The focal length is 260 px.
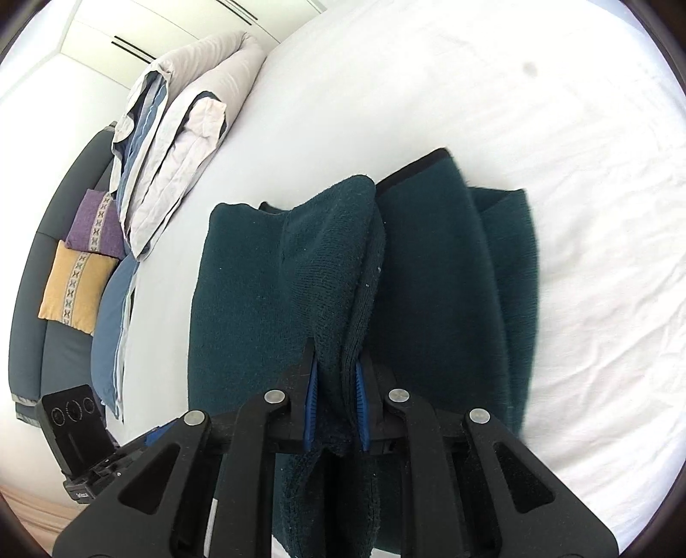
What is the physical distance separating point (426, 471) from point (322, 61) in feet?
1.930

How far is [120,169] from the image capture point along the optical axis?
0.676 metres

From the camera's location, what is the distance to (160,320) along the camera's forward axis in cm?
46.6

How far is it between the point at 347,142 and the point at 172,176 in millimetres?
576

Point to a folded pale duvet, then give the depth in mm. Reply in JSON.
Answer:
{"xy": [171, 142], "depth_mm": 527}

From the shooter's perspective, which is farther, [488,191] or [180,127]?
[180,127]

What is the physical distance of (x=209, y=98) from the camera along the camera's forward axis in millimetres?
434

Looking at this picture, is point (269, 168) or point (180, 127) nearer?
point (269, 168)

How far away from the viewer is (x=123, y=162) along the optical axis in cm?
65.4

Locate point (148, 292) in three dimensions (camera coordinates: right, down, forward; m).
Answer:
(-0.535, 0.044, 0.620)

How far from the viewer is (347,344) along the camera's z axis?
0.373ft

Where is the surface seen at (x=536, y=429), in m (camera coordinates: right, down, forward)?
(0.104, 0.079, 0.090)

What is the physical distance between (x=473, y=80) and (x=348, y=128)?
0.147m

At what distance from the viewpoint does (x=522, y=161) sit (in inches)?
5.30

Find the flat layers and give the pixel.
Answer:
(450, 279)

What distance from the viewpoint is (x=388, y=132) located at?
0.221 m

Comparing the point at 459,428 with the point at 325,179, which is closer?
the point at 459,428

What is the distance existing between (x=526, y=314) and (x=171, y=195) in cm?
79.1

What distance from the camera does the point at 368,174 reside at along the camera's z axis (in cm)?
22.0
